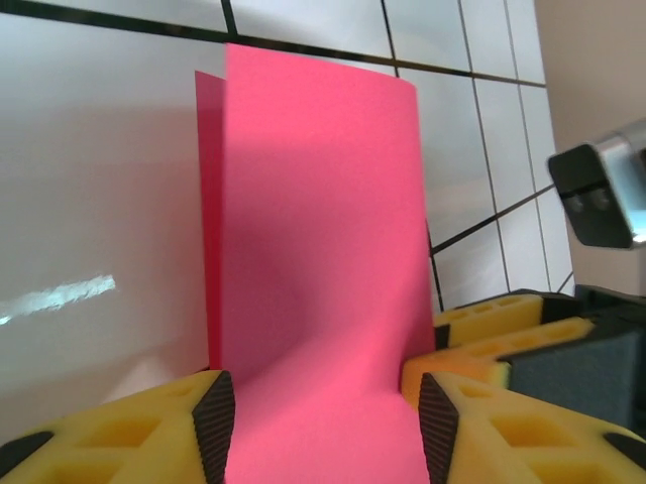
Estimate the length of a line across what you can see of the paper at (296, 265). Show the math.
Actual size ≈ 7.4 cm
Opposite edges: (212, 271), (427, 258)
Size in the image = √((427 − 212)² + (271 − 258)²) = 215 px
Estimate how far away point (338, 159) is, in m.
0.122
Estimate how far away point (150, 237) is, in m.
0.108
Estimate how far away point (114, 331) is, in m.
0.100
